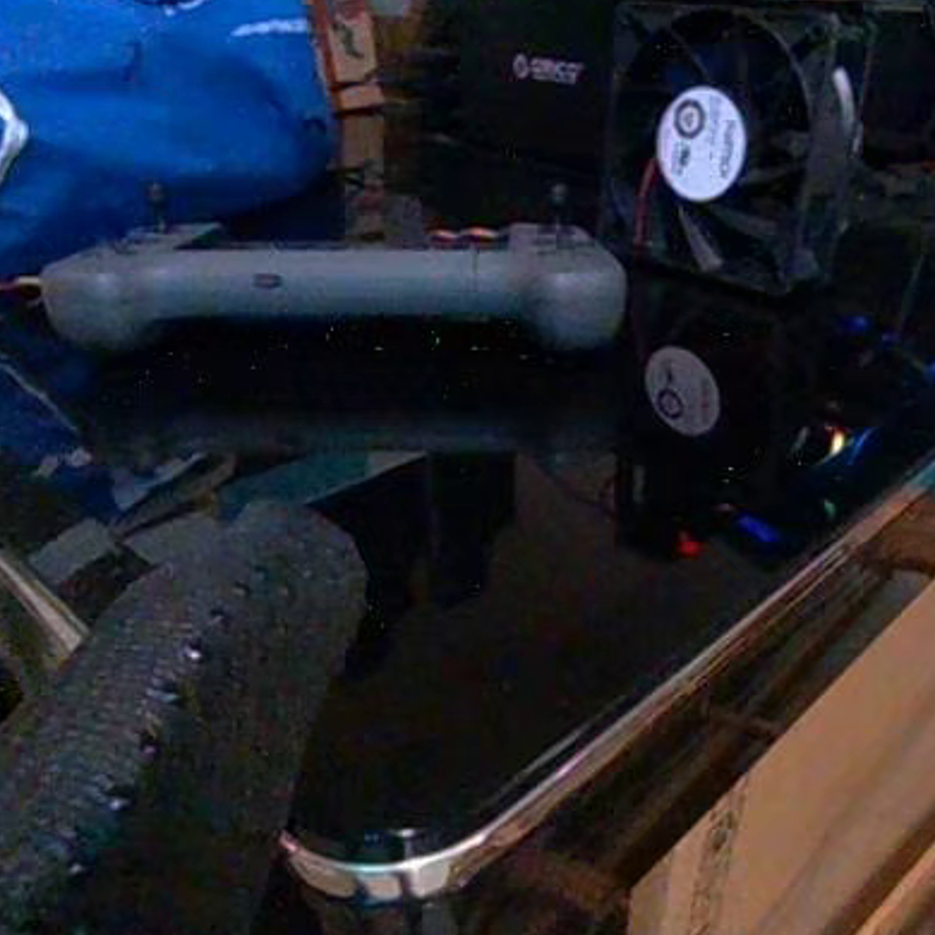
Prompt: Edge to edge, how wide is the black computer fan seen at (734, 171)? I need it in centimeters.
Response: 11.2

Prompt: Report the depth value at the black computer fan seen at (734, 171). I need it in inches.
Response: 16.6

